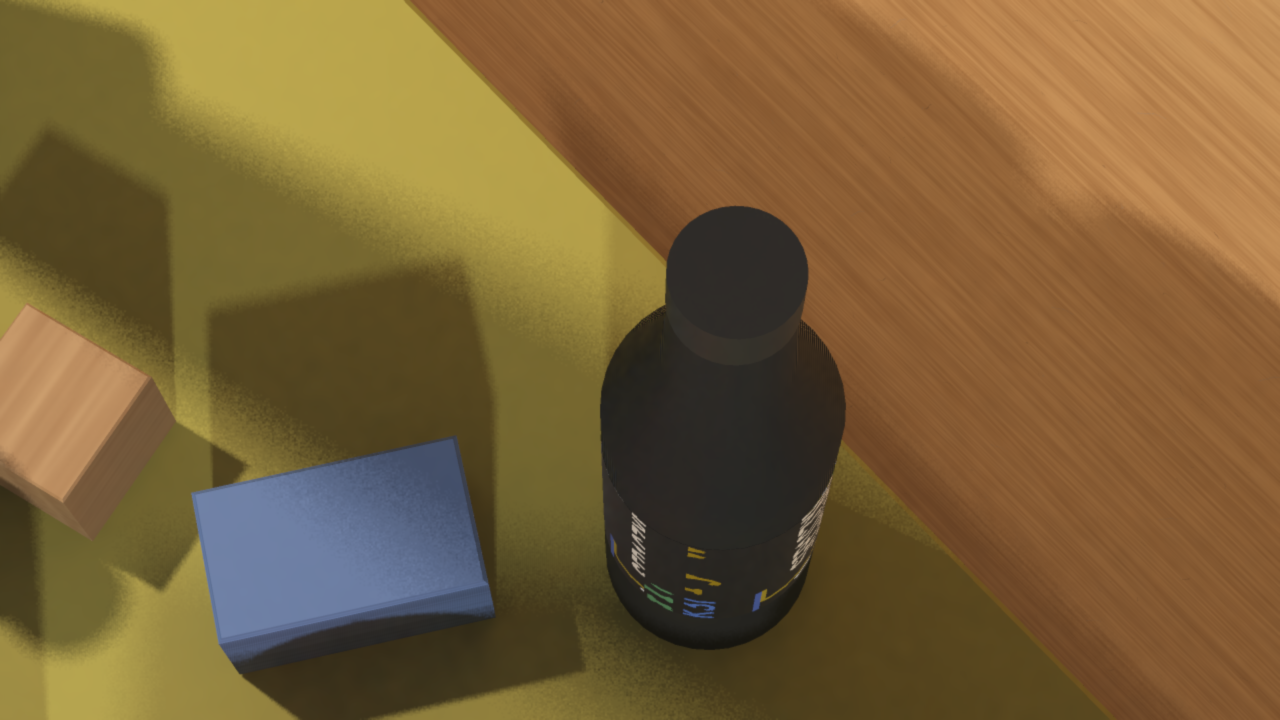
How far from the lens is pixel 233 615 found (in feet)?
2.36

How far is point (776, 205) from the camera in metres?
1.16

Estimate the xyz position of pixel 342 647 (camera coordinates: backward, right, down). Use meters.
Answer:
(-0.753, -0.086, 0.083)

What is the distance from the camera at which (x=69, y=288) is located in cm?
79.4

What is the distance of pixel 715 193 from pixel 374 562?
0.52 m

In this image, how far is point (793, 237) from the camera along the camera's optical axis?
1.812 feet

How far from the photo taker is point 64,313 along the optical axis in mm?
792

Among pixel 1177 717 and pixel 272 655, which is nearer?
pixel 272 655

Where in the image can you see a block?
(73, 421)

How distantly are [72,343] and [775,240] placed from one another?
270 millimetres

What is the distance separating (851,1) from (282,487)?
1.026 ft

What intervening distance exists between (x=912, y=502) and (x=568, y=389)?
0.55m

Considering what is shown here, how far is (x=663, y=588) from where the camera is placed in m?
0.70

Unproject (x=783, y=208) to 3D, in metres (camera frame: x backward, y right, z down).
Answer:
(-1.151, 0.063, -0.067)

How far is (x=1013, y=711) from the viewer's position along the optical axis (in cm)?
75.3

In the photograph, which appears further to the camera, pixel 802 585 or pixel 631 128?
pixel 631 128

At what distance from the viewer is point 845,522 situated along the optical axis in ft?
2.53

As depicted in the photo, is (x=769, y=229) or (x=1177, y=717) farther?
(x=1177, y=717)
